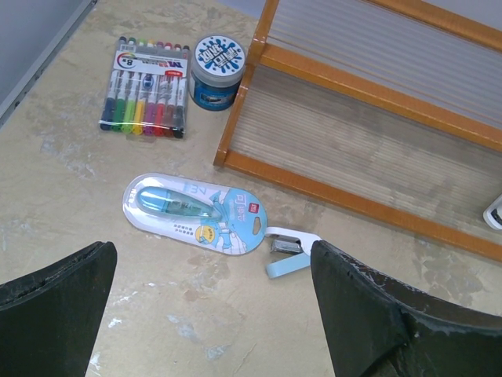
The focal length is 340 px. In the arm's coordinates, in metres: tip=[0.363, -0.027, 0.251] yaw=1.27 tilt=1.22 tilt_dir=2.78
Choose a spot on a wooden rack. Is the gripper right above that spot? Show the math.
Wooden rack: pixel (269, 55)
Spot straight below the gripper: (184, 296)
Gap right in the picture ≈ 0.053 m
Gap up in the picture ≈ 0.183 m
Picture right, in the arm's axes = (cos(yaw), sin(yaw)) = (cos(1.27), sin(1.27)) = (0.296, 0.955)
Picture up, in the arm's axes = (-sin(yaw), cos(yaw)) = (-0.955, 0.296)
Move = gap right × picture right + gap up × picture up = 0.053 × (0.296, 0.955) + 0.183 × (-0.955, 0.296) = (-0.159, 0.105) m
New position = tip + move = (0.363, -0.027) + (-0.159, 0.105) = (0.204, 0.078) m
Distance to move = √((-0.159)² + 0.105²) = 0.191 m
Lined up (within 0.02 m)? 0.191 ≥ 0.02, so no
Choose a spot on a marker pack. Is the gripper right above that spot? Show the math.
Marker pack: pixel (147, 98)
Spot straight below the gripper: (184, 296)
Gap right in the picture ≈ -0.061 m
Gap up in the picture ≈ 0.235 m
Picture right, in the arm's axes = (cos(yaw), sin(yaw)) = (cos(1.27), sin(1.27)) = (0.296, 0.955)
Picture up, in the arm's axes = (-sin(yaw), cos(yaw)) = (-0.955, 0.296)
Move = gap right × picture right + gap up × picture up = -0.061 × (0.296, 0.955) + 0.235 × (-0.955, 0.296) = (-0.242, 0.011) m
New position = tip + move = (0.363, -0.027) + (-0.242, 0.011) = (0.121, -0.016) m
Distance to move = √((-0.242)² + 0.011²) = 0.242 m
Lined up (within 0.02 m)? 0.242 ≥ 0.02, so no
